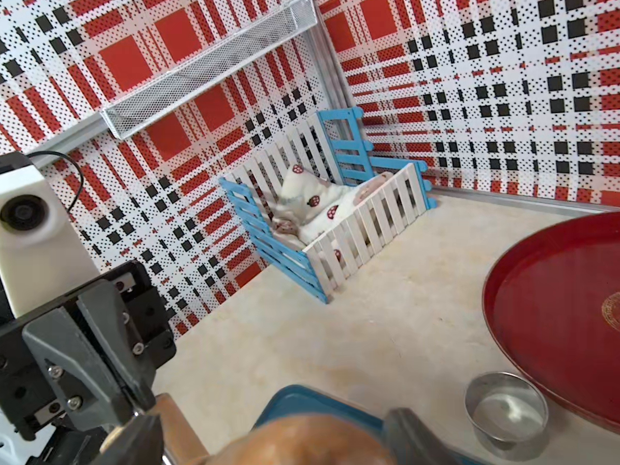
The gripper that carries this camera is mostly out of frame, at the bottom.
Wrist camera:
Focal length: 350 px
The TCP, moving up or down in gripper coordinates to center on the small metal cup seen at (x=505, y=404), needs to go 23 centimeters down.
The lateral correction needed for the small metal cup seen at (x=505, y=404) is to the right.
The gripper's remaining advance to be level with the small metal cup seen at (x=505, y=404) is 20 centimeters.
